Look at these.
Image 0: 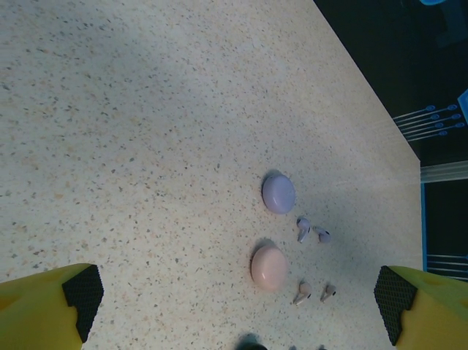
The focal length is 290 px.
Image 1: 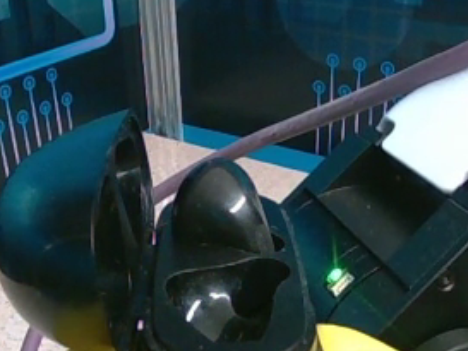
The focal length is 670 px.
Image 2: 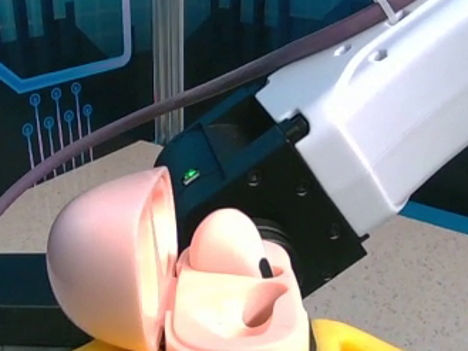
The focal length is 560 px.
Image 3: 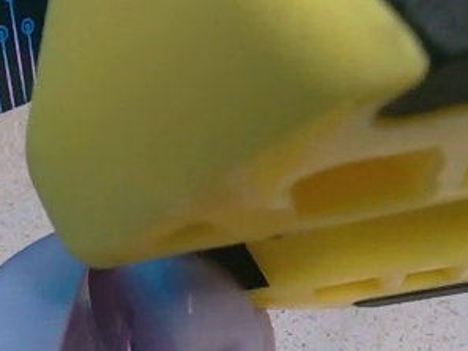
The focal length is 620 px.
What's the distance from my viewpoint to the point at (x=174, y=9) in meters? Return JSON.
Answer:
{"result_m": 0.040}
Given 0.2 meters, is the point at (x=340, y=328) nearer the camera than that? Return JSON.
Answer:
{"result": false}
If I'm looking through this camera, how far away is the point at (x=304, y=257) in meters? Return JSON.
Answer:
{"result_m": 0.082}
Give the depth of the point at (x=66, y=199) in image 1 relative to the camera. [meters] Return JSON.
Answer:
{"result_m": 0.073}
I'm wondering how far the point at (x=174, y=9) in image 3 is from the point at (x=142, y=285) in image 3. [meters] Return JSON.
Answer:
{"result_m": 0.047}
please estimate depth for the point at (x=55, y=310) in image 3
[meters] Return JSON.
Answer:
{"result_m": 0.061}
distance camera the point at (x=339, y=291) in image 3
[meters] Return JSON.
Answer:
{"result_m": 0.090}
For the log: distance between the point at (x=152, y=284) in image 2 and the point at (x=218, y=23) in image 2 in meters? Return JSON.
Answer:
{"result_m": 0.852}
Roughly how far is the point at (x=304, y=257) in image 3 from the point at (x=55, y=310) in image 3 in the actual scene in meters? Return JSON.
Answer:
{"result_m": 0.035}
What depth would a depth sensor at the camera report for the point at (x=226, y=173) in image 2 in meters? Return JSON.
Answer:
{"result_m": 0.184}
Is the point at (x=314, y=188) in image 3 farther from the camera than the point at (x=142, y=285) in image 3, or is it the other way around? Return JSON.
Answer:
{"result": "point at (x=142, y=285) in image 3"}
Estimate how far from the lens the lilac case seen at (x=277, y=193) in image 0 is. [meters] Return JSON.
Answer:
{"result_m": 0.336}
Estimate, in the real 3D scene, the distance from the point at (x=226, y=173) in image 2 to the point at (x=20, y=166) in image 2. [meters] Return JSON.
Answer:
{"result_m": 0.658}
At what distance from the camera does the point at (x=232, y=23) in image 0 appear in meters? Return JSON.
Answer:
{"result_m": 0.354}
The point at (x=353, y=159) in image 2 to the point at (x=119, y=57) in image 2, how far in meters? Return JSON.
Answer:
{"result_m": 0.751}
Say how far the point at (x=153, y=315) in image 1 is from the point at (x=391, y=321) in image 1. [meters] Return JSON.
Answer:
{"result_m": 0.100}
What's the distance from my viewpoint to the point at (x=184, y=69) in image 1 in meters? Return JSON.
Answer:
{"result_m": 0.989}
